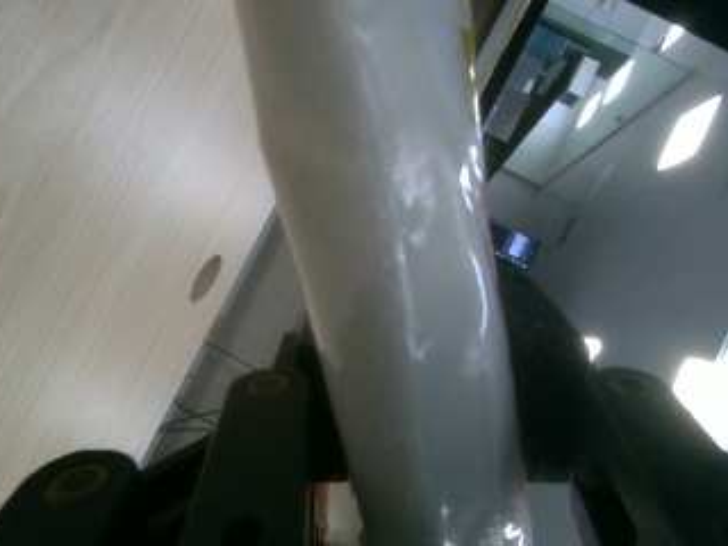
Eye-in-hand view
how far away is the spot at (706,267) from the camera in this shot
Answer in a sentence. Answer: Seen from the camera, the spot at (706,267) lies at a depth of 2.69 m.
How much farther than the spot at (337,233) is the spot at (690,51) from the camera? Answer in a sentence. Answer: The spot at (690,51) is more remote from the camera than the spot at (337,233) by 3.45 m.
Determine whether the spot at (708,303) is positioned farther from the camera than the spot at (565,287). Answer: no
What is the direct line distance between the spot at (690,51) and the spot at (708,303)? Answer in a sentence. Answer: The spot at (708,303) lies at a distance from the spot at (690,51) of about 2.07 m.
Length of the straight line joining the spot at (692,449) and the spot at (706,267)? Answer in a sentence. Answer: Between the spot at (692,449) and the spot at (706,267), the distance is 3.22 m.
